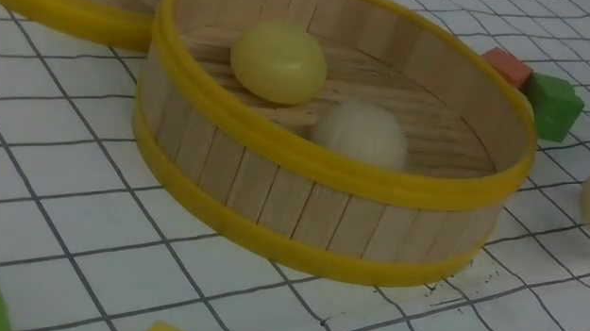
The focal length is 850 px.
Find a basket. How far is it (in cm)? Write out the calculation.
Position in the image: (372, 225)
Opposite edges: (147, 60), (507, 196)
Apparent size = √((507 − 147)² + (196 − 60)²) = 385 px
Actual size ≈ 19.5 cm
Distance from the camera = focal length × actual size ÷ apparent size = 850 × 19.5 ÷ 385 = 43.1 cm
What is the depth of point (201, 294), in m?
0.387
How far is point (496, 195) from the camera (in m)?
0.433
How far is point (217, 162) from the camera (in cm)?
40.8
